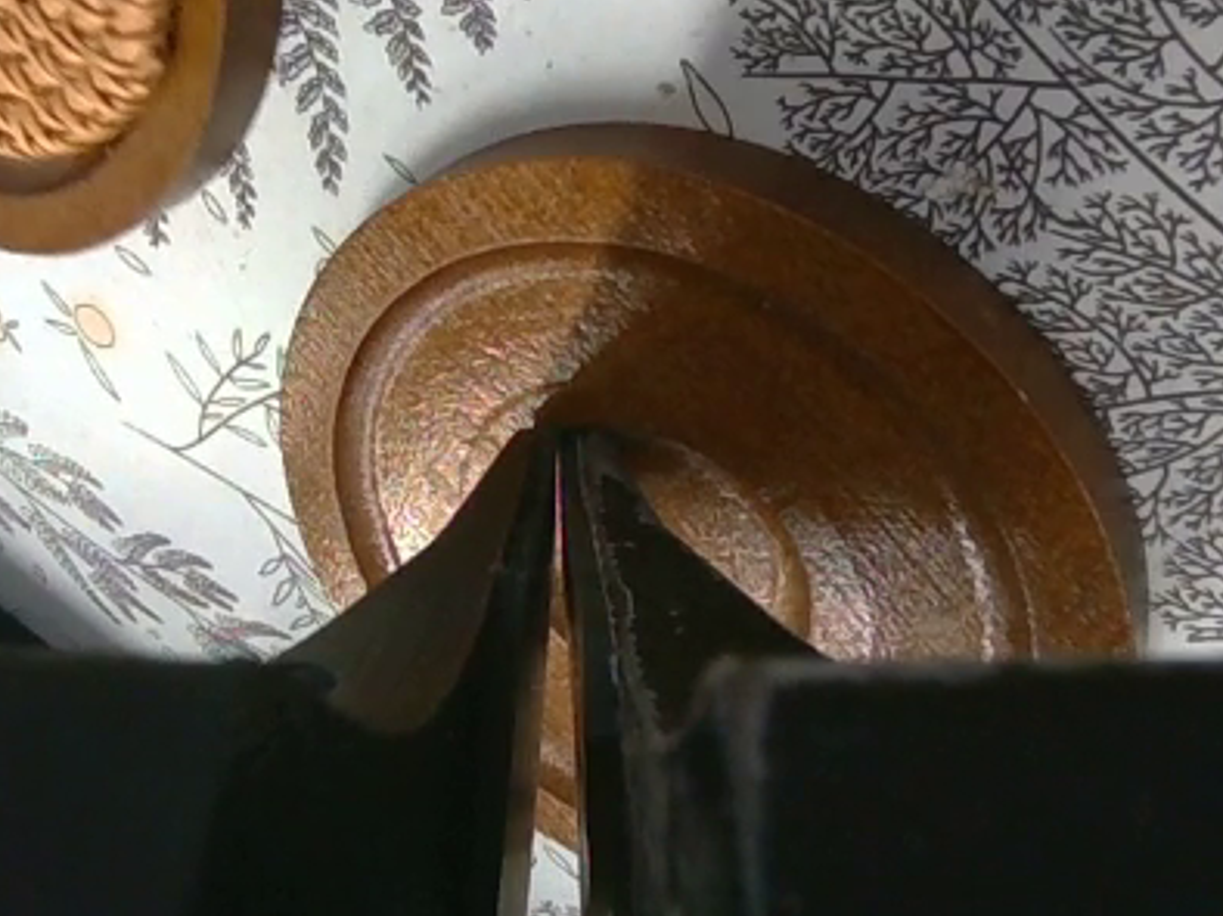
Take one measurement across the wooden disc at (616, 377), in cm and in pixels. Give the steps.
True size ≈ 9.6 cm
Edges: (292, 341), (1097, 431)
Apparent size = √((1097 - 292)² + (431 - 341)²) = 810 px
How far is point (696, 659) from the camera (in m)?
0.075
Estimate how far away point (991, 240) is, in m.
0.119
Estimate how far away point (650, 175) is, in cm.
12.3
